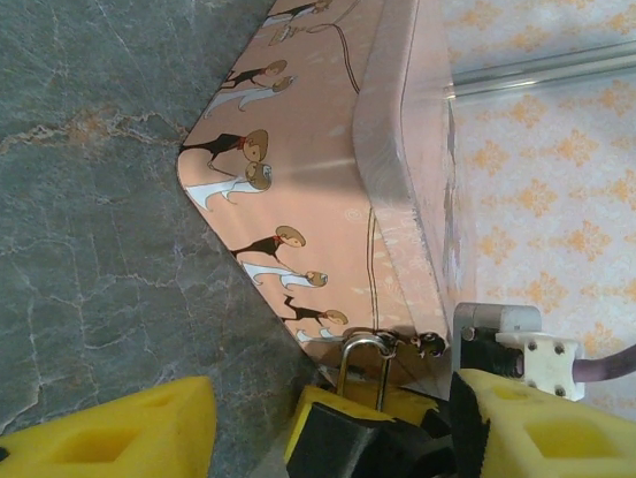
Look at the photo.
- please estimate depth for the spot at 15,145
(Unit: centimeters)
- 12 centimeters
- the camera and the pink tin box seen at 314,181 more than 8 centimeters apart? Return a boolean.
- true
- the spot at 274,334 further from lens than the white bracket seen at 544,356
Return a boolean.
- true
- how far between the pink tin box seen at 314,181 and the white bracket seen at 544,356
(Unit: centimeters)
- 10 centimeters
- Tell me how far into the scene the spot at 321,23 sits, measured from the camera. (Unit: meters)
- 0.20 meters
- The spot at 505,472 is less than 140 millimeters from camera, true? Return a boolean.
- true
